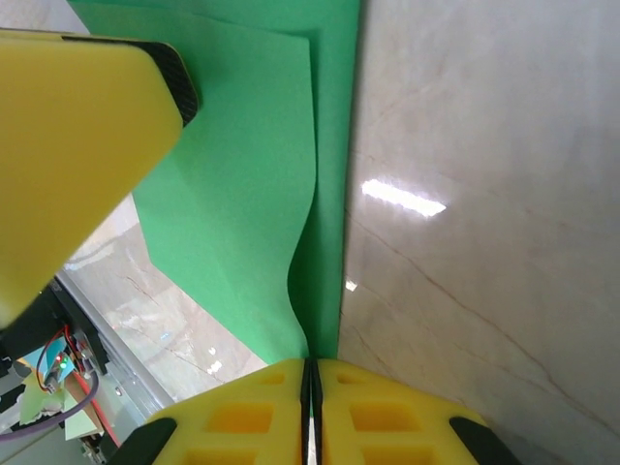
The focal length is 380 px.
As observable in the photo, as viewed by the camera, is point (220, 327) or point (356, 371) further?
point (220, 327)

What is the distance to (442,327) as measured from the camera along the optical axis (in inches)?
2.44

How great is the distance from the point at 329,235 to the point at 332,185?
10 mm

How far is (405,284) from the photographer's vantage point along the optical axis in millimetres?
64

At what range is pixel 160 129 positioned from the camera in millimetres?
61

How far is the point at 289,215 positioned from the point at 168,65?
40mm

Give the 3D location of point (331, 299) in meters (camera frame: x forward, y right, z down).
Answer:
(0.078, 0.005, 0.013)

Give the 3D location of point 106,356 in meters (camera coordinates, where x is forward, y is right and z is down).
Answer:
(0.382, -0.201, 0.124)

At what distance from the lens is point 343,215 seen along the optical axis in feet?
0.22

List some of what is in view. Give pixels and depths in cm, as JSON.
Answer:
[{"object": "paper", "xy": [241, 194], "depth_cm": 8.4}]

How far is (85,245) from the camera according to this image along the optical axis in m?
0.24

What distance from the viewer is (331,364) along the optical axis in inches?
3.30

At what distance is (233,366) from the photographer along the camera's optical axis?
13.7cm

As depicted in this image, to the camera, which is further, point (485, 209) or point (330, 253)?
point (330, 253)

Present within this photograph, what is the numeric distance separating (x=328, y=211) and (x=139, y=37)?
6.4cm

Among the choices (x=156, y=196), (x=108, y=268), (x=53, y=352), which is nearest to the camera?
(x=156, y=196)

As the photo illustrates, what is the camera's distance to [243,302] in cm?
10.6
